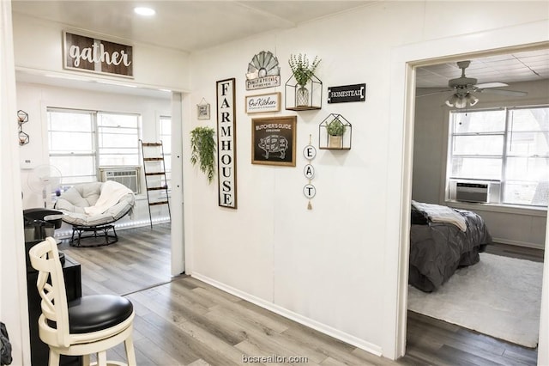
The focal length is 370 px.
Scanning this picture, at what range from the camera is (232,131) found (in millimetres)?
3723

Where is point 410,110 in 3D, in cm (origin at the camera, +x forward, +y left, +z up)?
(255, -93, 50)

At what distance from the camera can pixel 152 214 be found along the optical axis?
293 inches

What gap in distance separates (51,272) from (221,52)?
2.71 metres

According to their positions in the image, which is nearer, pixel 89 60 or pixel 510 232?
pixel 89 60

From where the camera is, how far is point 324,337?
300cm

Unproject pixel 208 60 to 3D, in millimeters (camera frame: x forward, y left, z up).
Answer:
(3928, 693, 1290)

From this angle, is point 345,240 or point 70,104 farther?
point 70,104

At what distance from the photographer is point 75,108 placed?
20.8ft

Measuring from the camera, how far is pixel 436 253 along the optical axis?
3865 millimetres

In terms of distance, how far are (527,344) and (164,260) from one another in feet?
13.3

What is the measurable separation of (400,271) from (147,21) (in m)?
2.78

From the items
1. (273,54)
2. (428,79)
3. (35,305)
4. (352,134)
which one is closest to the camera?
(35,305)

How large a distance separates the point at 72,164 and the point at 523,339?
6706 millimetres

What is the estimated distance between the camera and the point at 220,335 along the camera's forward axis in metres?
3.01

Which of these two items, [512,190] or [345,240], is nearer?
[345,240]

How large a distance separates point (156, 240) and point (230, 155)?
3063 millimetres

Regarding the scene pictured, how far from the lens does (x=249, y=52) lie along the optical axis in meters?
3.50

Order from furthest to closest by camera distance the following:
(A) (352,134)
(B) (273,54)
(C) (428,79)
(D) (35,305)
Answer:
(C) (428,79)
(B) (273,54)
(A) (352,134)
(D) (35,305)

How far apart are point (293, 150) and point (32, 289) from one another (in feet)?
6.87

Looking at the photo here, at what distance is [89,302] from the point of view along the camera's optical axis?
204 centimetres

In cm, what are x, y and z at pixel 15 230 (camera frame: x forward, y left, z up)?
(178, 124, -23)

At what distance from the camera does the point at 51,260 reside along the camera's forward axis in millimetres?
1747
